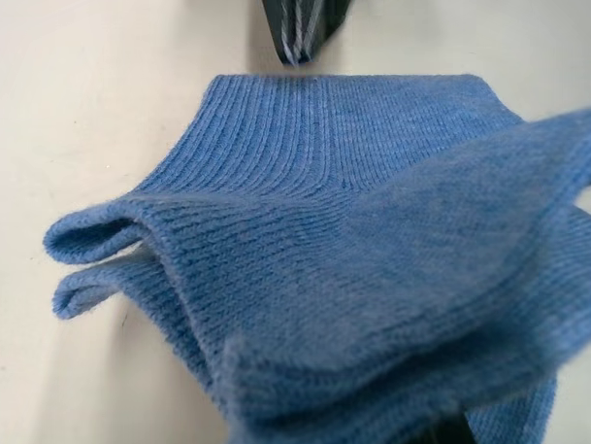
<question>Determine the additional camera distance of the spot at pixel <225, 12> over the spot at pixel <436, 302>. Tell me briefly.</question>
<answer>Estimated 3.0in.</answer>
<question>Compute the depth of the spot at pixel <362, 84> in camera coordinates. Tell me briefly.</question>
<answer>It's about 5.1in away.</answer>
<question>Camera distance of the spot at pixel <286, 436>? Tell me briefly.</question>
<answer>Close to 2.3in.</answer>
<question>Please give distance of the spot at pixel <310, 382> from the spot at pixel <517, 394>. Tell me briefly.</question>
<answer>Close to 1.8in.</answer>
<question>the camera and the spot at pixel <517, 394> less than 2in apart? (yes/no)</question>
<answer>no</answer>
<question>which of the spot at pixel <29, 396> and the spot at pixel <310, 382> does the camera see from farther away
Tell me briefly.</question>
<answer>the spot at pixel <29, 396></answer>
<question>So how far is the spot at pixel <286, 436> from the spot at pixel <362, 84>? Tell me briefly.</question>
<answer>It comes to 4.3in.</answer>
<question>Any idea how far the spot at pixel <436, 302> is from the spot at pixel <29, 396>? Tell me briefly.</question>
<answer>About 3.9in.</answer>
